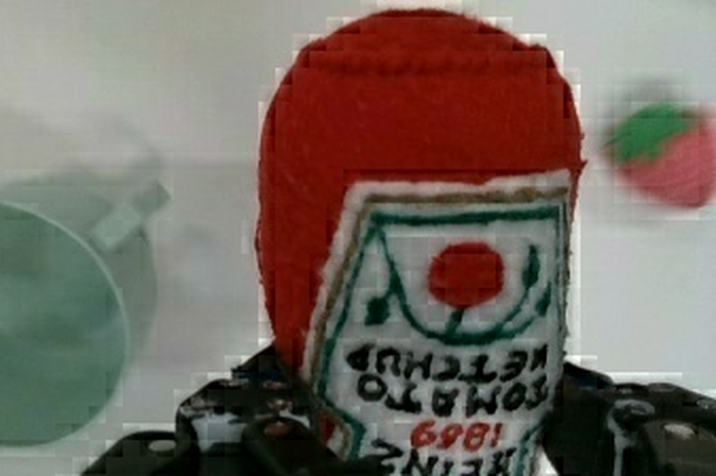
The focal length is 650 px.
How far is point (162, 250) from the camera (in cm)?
31.6
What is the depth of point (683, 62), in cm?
32.8
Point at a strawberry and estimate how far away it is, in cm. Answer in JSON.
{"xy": [661, 147], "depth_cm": 31.6}
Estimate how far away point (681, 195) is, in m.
0.320
